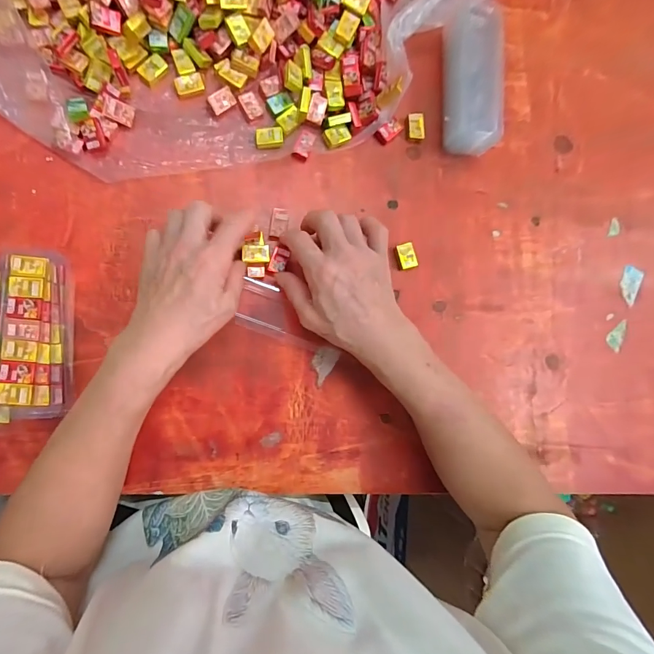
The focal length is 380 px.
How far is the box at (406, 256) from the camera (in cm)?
38.4
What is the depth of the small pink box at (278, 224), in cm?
36.7
